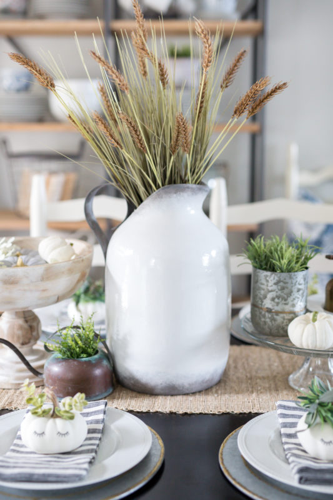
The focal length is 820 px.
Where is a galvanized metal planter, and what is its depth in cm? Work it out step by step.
Position in the image: (277, 300)
Edges: (263, 334), (288, 272)
Apparent size = sqrt((288 - 263)^2 + (334 - 272)^2) = 67 px
True size: about 11.6 cm
Depth = focal length * true size / apparent size = 820 * 11.6 / 67 = 142.0 cm
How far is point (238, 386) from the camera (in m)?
1.450
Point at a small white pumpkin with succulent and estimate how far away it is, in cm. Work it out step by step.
Position in the image: (53, 422)
Edges: (27, 413), (86, 434)
Apparent size = sqrt((86 - 27)^2 + (434 - 413)^2) = 63 px
True size: about 8.8 cm
Depth = focal length * true size / apparent size = 820 * 8.8 / 63 = 114.5 cm
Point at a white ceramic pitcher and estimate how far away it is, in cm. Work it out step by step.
Position in the image: (169, 295)
Edges: (167, 392), (169, 186)
Apparent size = sqrt((169 - 167)^2 + (392 - 186)^2) = 206 px
True size: about 34.8 cm
Depth = focal length * true size / apparent size = 820 * 34.8 / 206 = 138.5 cm
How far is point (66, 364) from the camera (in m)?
1.349
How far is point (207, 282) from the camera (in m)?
1.378
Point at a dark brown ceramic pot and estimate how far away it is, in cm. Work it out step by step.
Position in the image: (79, 375)
Edges: (44, 374), (112, 377)
Apparent size = sqrt((112 - 44)^2 + (377 - 374)^2) = 68 px
True size: about 11.3 cm
Depth = focal length * true size / apparent size = 820 * 11.3 / 68 = 136.3 cm
